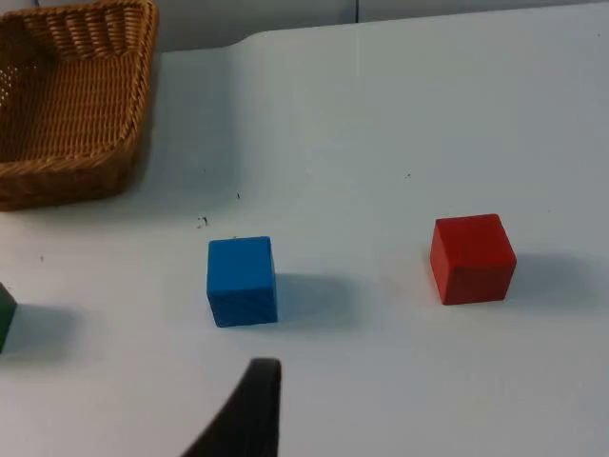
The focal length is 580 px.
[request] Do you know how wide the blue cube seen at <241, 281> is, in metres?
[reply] 0.051 m
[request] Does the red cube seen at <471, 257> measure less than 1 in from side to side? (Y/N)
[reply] N
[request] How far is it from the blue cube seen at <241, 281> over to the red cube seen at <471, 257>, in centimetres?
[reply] 17.3 cm
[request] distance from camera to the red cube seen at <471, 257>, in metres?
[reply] 0.432 m
